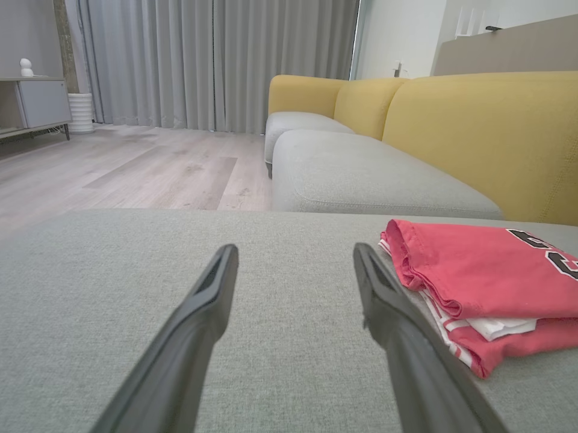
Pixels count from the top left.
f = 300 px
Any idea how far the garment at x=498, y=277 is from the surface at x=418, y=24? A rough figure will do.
2.2 m
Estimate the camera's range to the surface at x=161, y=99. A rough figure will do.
3.4 m
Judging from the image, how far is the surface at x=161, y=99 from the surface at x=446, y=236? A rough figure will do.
3.8 m
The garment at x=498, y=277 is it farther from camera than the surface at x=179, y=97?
no
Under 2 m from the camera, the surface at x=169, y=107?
no
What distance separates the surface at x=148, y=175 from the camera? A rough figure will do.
1.8 m
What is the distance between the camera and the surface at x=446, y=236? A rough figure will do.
0.3 m
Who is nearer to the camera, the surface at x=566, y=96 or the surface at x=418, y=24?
the surface at x=566, y=96
